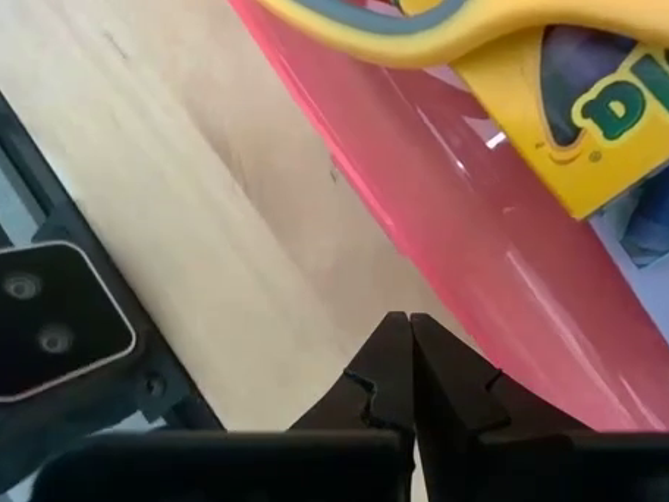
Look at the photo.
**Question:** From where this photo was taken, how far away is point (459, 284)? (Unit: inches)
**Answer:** ~4.6 in

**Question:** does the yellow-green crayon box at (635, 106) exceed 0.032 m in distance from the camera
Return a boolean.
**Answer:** true

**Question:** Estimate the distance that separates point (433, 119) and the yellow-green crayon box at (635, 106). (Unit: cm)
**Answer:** ~5.1 cm

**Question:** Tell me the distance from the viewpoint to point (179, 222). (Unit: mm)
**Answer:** ~155 mm

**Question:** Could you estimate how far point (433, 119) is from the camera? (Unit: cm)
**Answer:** ~11.4 cm

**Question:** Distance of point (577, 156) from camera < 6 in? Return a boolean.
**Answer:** true

